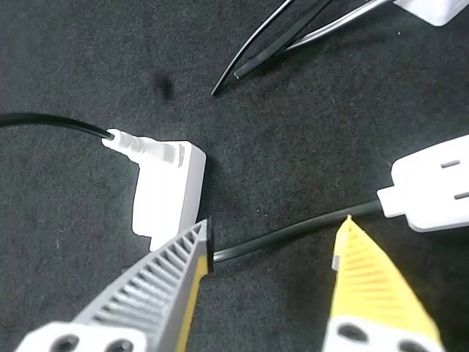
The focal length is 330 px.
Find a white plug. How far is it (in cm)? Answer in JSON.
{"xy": [429, 192], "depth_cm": 12.0}
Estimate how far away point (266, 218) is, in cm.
15.8
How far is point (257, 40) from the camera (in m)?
0.187
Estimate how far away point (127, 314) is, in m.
0.081
